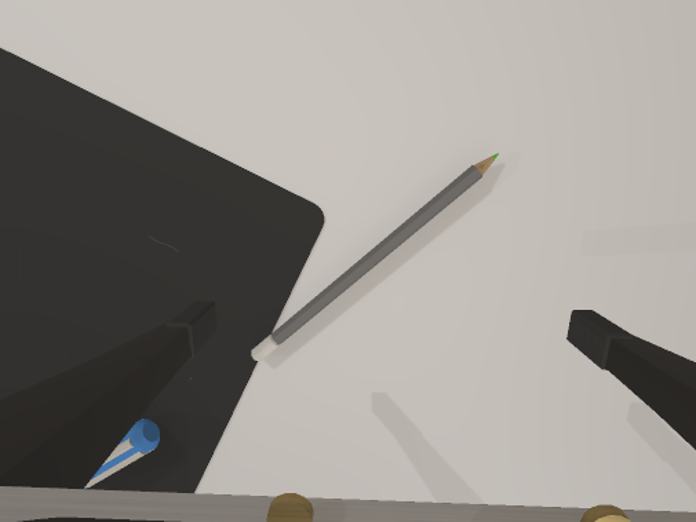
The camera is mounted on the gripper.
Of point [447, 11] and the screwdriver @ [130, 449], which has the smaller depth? point [447, 11]
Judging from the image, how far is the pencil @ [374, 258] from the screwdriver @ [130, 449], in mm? 152
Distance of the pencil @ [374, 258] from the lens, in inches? 6.5
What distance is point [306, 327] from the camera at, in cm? 18.1
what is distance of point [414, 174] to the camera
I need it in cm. 16.1
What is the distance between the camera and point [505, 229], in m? 0.167
